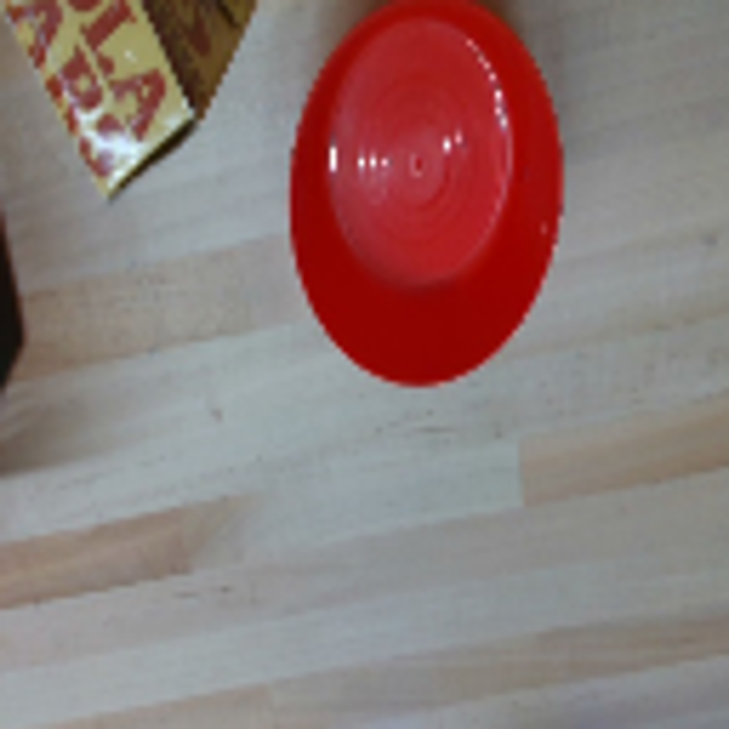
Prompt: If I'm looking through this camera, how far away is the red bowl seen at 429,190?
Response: 33.8 centimeters, roughly.

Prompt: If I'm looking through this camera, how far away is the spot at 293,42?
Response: 31.8 centimeters, roughly.

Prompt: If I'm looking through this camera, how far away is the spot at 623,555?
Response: 40.9 centimeters, roughly.

